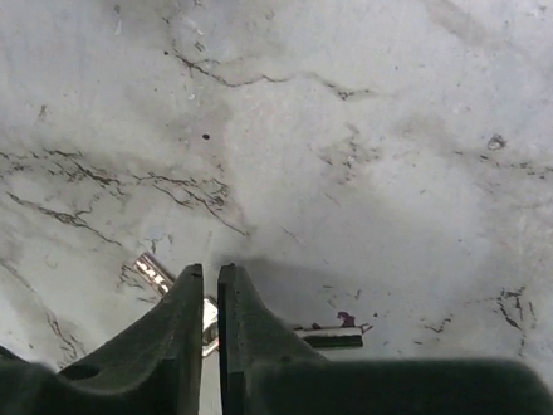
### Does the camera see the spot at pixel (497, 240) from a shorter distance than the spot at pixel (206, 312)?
yes

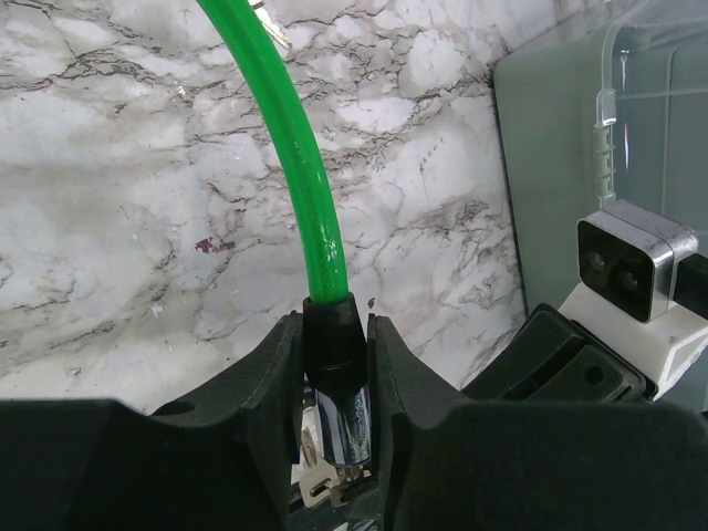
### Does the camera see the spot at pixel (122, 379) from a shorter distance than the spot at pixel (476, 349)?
yes

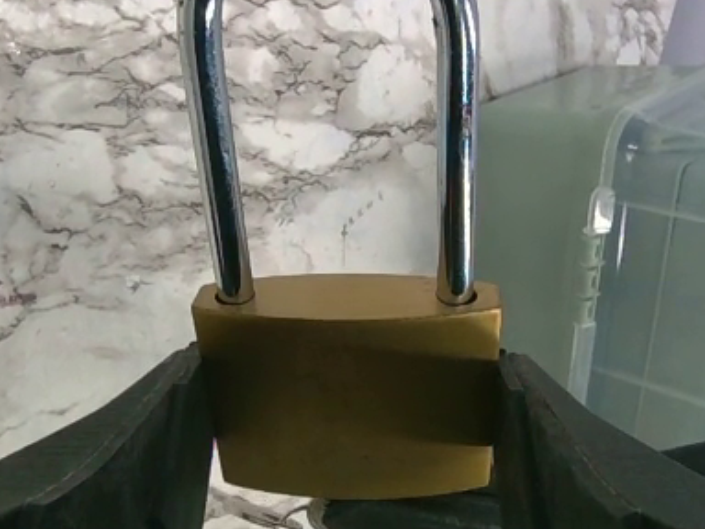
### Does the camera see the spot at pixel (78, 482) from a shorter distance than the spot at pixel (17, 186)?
yes

